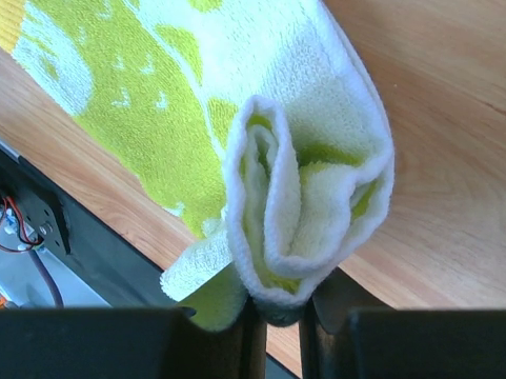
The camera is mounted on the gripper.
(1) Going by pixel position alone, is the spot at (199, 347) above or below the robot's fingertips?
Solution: Below.
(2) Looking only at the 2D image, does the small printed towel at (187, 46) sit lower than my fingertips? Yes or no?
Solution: No.
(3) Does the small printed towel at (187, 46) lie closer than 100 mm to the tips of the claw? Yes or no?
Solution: Yes.
